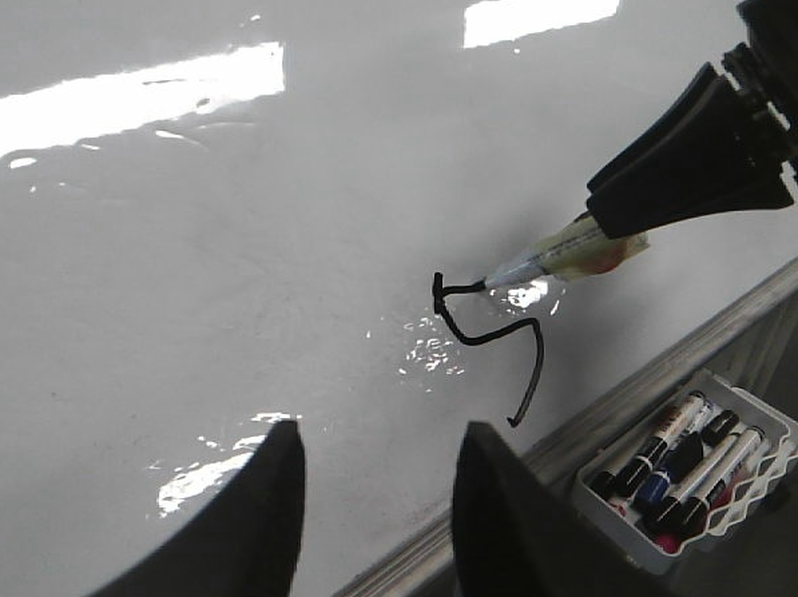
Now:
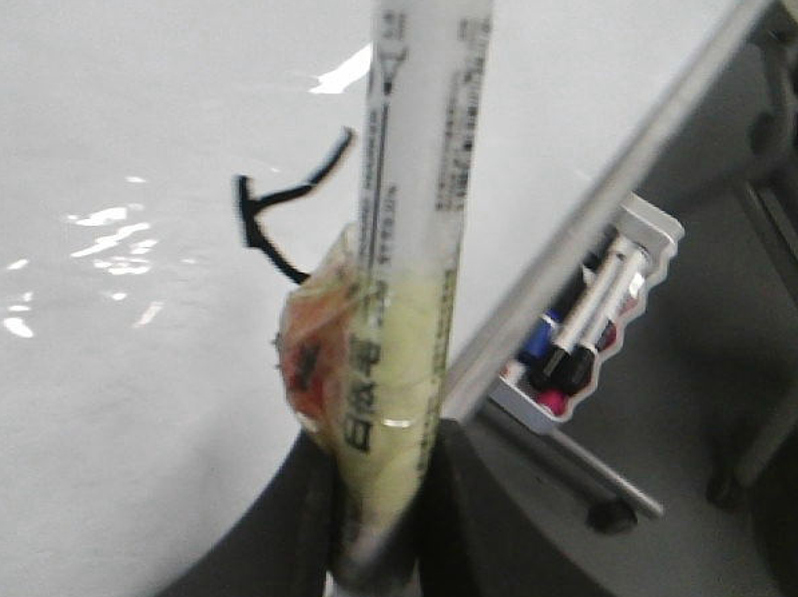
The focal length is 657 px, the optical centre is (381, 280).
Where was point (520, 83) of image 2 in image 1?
hidden
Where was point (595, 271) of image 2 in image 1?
[714, 447]
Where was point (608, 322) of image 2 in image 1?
[720, 481]
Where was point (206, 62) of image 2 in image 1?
[427, 205]
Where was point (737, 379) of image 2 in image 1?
out of view
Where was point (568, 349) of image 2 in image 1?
[681, 499]
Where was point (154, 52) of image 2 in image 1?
[402, 197]
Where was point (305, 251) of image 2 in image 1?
[470, 320]
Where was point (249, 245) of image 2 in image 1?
[438, 307]
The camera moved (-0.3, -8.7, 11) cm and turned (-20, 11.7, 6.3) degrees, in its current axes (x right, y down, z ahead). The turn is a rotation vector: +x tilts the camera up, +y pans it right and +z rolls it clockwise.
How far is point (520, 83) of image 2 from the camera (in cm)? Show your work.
Same point in image 1: hidden, so can't triangulate
Depth by eye ≈ 27.9 cm
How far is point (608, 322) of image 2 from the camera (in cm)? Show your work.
Same point in image 1: (720, 481)
Lens distortion: small
With the camera's turn undone = (720, 481) rotated by (20, -11.7, -6.3) degrees = (561, 212)
Parallax in y = 212 − 322 = -110 px
Pixels from centre = 212 − 280 = -68 px
Depth = (focal length × move down − pixels from centre × move ahead) / parallax = (657 × (-8.7) − (-68) × 11) / (-110) = (-5715.9 − (-748)) / (-110) = -4967.9 / (-110) = 45.2 cm
